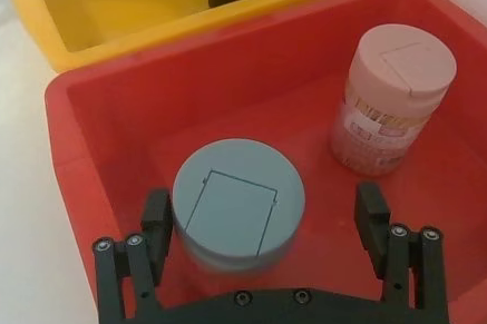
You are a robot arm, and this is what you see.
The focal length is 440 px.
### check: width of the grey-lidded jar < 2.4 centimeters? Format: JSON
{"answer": false}

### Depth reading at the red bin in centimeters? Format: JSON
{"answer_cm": 23.5}

